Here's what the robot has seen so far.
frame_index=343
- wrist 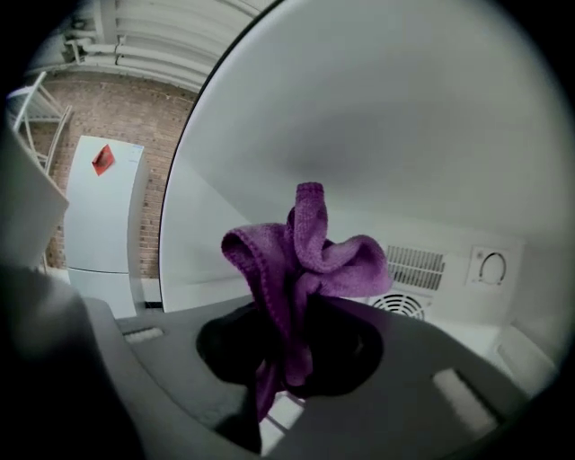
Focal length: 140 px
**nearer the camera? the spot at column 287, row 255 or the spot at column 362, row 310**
the spot at column 362, row 310

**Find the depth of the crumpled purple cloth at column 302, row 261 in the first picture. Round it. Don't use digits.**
eight centimetres

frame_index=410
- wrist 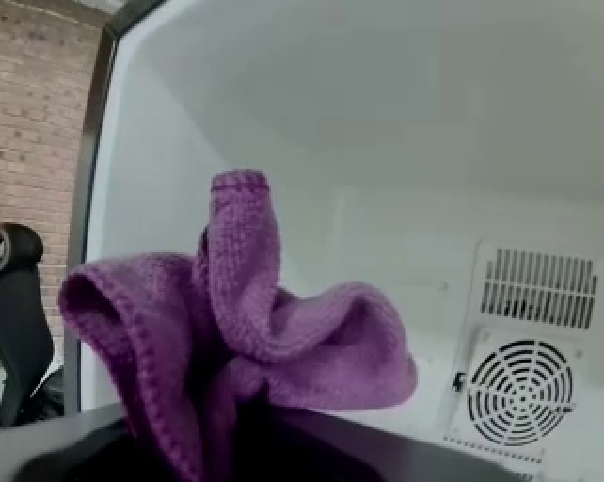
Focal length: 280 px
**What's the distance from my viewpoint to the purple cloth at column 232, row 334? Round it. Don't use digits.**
eight centimetres

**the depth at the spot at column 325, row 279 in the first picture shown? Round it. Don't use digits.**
nine centimetres

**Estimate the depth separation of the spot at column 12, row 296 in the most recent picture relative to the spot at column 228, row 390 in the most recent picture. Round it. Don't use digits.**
fifty centimetres

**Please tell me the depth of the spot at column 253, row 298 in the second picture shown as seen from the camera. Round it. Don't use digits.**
nine centimetres

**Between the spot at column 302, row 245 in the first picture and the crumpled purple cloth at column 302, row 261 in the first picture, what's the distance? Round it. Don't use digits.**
one centimetre

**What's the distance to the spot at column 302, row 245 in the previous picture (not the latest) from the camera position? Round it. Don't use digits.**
eight centimetres

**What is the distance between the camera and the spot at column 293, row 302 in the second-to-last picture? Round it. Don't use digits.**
eight centimetres

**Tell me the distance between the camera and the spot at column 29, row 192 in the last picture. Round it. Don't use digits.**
ninety centimetres

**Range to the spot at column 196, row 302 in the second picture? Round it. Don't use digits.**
nine centimetres

